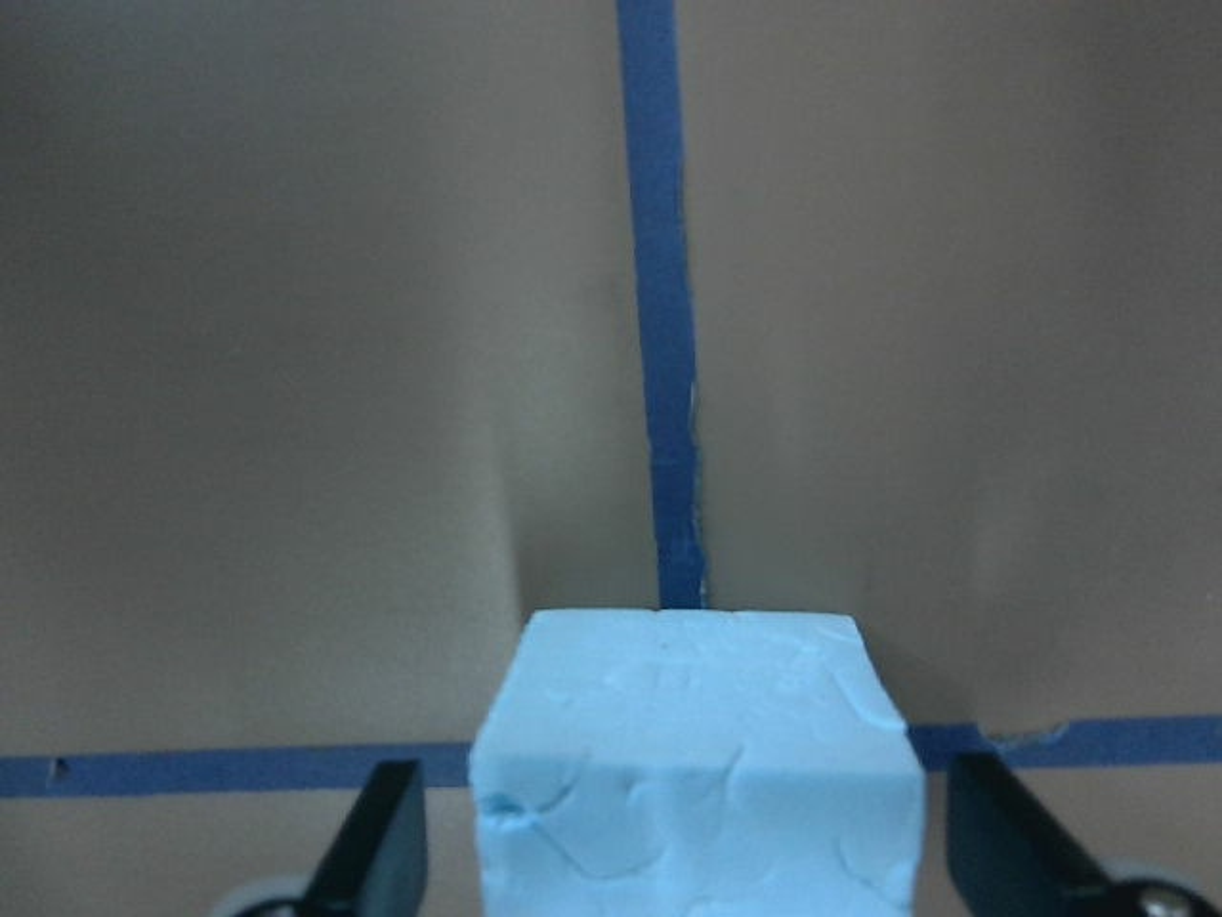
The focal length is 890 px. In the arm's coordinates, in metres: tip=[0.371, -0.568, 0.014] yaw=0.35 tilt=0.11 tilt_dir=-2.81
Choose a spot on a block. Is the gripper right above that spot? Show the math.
Block: at (676, 763)
Where the gripper would land: (683, 737)
Error right in the image ~ 0.002 m
Error up in the image ~ 0.024 m, ignoring height (the point only appears below the landing spot because of the viewpoint)
Image right, in the arm's axes = (cos(yaw), sin(yaw)) = (cos(0.35), sin(0.35)) = (0.939, 0.343)
Image up, in the arm's axes = (-sin(yaw), cos(yaw)) = (-0.343, 0.939)
Move = error right * image right + error up * image up = 0.002 * (0.939, 0.343) + 0.024 * (-0.343, 0.939) = (-0.006, 0.023) m
Goal = tip + move = (0.371, -0.568) + (-0.006, 0.023) = (0.365, -0.545) m
Distance to move = sqrt((-0.006)**2 + 0.023**2) = 0.024 m
Lined up (within 0.02 m)? 0.024 >= 0.02, so no
